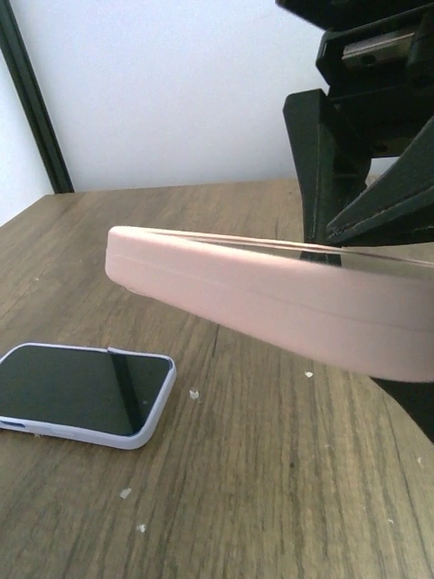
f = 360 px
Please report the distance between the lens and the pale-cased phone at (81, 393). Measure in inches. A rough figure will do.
10
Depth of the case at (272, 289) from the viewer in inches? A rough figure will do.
2
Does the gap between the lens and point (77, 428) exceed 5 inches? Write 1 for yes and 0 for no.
1
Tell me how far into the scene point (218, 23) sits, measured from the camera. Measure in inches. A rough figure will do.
22
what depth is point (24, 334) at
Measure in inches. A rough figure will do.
13
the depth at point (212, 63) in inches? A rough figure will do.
23
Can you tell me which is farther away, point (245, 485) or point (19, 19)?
point (19, 19)
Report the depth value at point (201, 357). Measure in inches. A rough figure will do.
11
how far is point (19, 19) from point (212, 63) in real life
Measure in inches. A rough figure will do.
13
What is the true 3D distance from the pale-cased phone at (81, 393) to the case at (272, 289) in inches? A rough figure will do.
9
